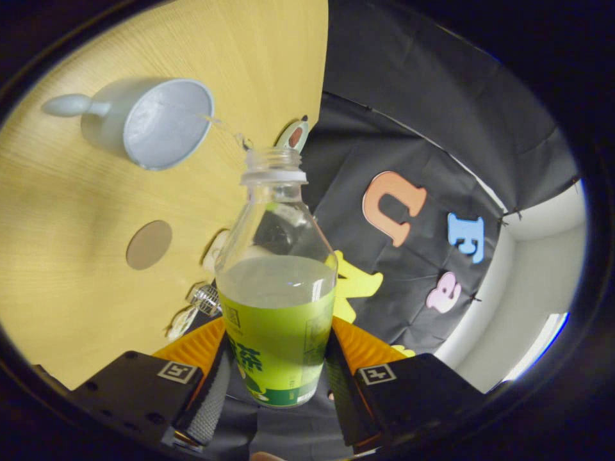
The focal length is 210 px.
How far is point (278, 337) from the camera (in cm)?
9.5
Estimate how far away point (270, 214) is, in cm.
10.3
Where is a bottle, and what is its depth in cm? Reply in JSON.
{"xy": [275, 266], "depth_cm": 9.7}
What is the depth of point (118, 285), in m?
0.293
